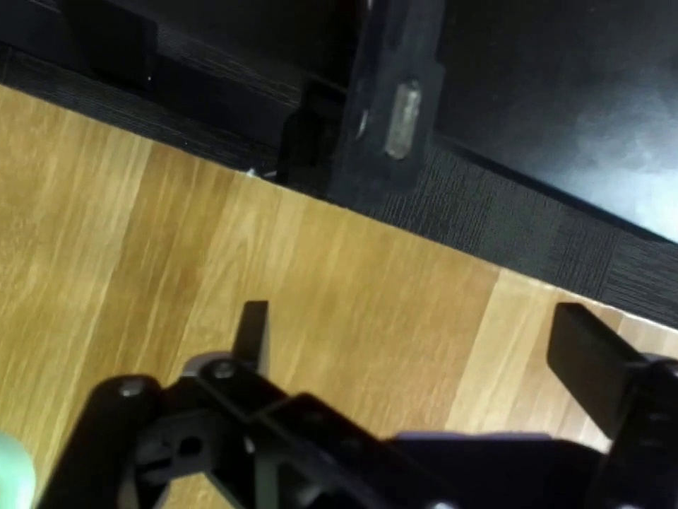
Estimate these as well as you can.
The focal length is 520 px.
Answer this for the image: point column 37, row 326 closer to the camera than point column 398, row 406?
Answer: yes
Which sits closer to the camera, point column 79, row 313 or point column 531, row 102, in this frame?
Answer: point column 79, row 313
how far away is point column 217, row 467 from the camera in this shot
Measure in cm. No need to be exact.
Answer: 11 cm
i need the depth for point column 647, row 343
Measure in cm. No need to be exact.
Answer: 24 cm
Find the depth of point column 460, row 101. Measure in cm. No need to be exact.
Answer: 18 cm
